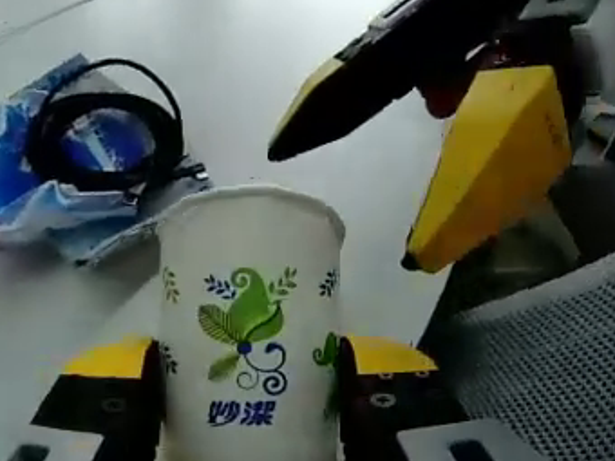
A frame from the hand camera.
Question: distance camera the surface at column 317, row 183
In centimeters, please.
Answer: 26.6 cm

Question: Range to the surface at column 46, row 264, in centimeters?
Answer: 18.8 cm

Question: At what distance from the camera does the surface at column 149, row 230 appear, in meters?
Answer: 0.201 m

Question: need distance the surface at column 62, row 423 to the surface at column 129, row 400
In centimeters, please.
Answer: 1.8 cm

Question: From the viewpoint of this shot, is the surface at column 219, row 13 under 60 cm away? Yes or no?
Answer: Yes

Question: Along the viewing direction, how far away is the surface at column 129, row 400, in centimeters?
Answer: 7.7 cm

